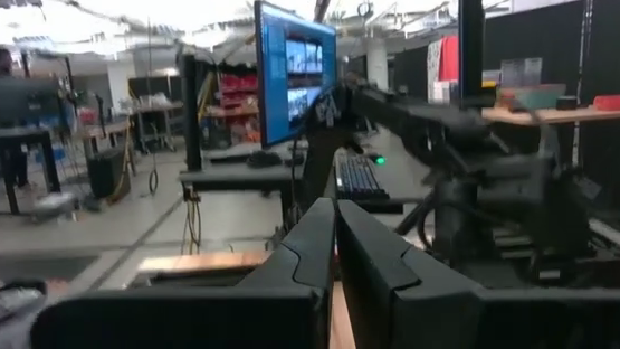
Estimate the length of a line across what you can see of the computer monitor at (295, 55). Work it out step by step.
True size ≈ 38.9 cm
Opposite edges: (294, 14), (299, 133)
Apparent size = √((299 - 294)² + (133 - 14)²) = 119 px
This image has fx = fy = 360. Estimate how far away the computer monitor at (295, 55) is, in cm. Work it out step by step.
Distance = focal length · true size / apparent size = 360 · 38.9 / 119 = 117.7 cm
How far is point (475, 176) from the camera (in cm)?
35.1
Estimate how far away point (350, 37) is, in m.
5.075
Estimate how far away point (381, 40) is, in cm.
506.0
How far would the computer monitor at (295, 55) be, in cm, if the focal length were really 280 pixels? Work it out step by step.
Distance = focal length · true size / apparent size = 280 · 38.9 / 119 = 91.5 cm
